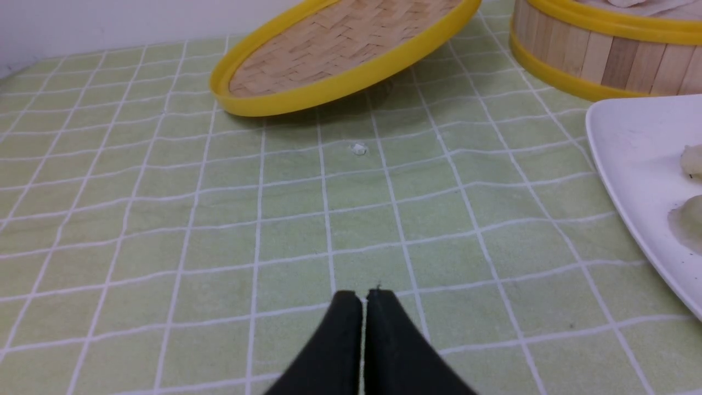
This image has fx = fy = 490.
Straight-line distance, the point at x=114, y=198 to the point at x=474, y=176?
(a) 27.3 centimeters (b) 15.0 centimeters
(a)

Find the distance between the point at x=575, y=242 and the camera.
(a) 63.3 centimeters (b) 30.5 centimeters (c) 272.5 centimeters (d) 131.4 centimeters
(b)

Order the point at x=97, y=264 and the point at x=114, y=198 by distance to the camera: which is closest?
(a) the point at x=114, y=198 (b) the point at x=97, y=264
(b)

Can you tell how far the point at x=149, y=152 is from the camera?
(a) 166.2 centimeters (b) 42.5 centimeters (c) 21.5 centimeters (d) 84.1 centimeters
(b)

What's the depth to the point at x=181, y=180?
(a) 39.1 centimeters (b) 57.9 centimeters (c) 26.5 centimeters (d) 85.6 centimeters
(a)

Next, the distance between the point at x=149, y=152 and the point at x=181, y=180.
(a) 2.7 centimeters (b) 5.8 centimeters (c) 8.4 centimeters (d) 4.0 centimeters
(b)

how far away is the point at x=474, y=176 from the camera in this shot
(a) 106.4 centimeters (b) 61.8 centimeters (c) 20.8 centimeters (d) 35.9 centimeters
(d)

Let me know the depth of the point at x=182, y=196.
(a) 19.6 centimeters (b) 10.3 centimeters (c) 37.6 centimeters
(c)

